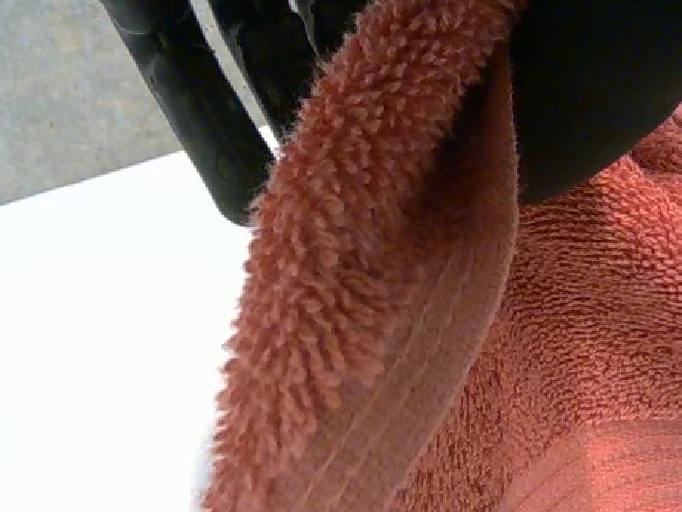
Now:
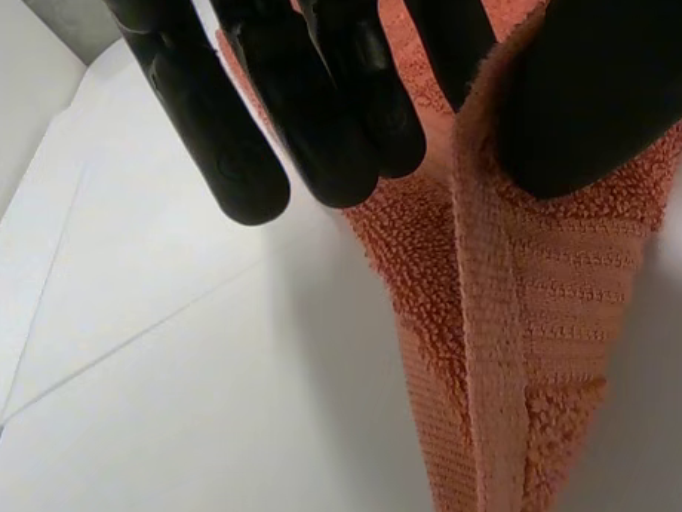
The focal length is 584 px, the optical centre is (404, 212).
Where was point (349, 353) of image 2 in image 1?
out of view
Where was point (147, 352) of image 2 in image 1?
out of view
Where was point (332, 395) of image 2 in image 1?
out of view
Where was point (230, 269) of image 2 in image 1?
out of view
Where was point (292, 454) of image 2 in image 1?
out of view
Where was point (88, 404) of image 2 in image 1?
out of view
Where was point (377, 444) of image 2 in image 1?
out of view
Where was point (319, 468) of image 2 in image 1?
out of view
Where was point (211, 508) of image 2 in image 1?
out of view
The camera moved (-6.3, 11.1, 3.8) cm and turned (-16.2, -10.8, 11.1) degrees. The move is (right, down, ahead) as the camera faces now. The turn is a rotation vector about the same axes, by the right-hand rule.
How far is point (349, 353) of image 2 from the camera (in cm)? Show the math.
Match in image 1: out of view, so can't triangulate
Depth by eye ≈ 16.2 cm
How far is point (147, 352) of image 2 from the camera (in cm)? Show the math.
Match in image 1: out of view, so can't triangulate
Depth by eye ≈ 20.6 cm
